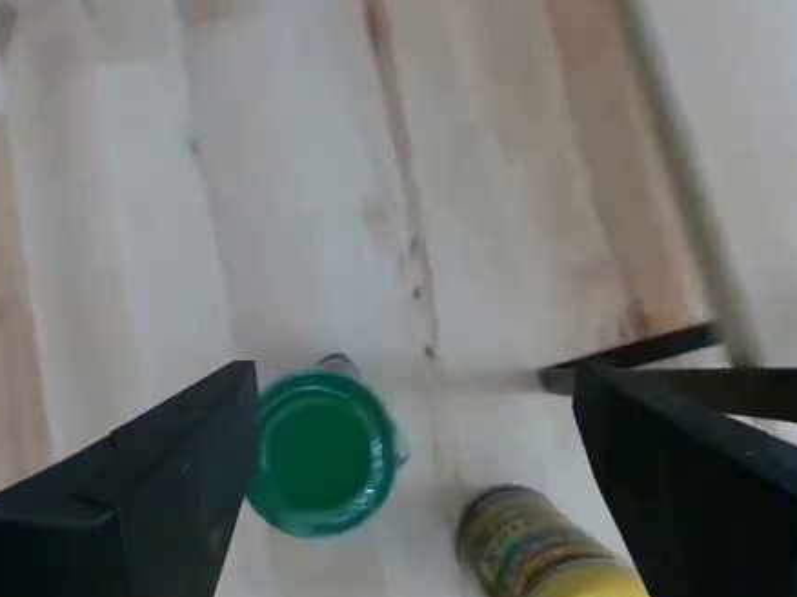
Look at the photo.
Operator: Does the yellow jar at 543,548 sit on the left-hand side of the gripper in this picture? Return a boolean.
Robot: false
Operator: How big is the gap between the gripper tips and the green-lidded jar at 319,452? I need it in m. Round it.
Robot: Close to 0.06 m.
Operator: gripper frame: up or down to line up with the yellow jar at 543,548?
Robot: It's down.
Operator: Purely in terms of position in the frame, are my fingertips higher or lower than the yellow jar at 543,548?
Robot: In the frame, the fingertips appear higher than the yellow jar at 543,548.
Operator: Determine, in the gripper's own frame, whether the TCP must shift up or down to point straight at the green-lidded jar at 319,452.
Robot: Go down.
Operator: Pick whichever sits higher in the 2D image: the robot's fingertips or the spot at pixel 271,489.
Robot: The robot's fingertips are higher in the 2D image.
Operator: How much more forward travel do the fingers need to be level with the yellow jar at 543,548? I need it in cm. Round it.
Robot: 5 cm from the fingertips.
